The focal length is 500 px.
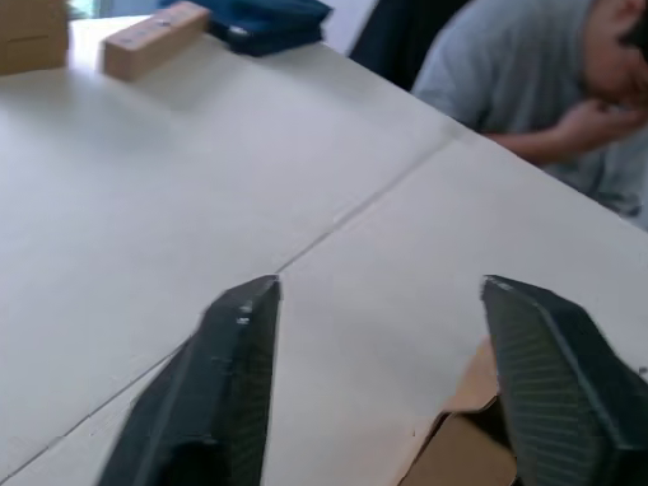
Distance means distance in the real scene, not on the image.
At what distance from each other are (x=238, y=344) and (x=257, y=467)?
1.9cm

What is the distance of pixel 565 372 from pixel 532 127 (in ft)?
2.80

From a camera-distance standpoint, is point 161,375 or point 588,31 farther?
point 588,31

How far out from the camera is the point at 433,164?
57.2 cm

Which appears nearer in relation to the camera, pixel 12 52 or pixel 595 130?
pixel 12 52

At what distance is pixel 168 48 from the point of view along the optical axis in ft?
1.73

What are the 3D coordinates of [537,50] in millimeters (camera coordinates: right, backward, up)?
(345, -802, 311)

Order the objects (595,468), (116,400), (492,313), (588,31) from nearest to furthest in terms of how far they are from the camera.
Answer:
(595,468), (492,313), (116,400), (588,31)

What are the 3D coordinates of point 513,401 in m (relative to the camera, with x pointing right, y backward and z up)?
(0.033, -0.085, -0.027)

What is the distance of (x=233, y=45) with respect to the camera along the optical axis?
2.051 ft

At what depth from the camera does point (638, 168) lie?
2.830ft

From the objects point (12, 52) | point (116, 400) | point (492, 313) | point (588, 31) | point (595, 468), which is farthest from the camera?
point (588, 31)

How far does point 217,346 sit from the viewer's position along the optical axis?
69 mm

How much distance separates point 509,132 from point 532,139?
39 mm

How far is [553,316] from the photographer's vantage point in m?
0.07

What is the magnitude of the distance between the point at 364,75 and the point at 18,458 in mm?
676

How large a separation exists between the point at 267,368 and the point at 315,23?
67.8cm

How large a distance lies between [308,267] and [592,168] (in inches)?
27.46

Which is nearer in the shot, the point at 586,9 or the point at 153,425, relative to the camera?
the point at 153,425

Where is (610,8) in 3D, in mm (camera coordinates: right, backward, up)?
(442, -765, 363)

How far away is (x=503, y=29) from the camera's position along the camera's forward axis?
80.2cm

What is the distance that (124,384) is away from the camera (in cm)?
25.8

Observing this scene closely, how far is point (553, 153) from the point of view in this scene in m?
0.81
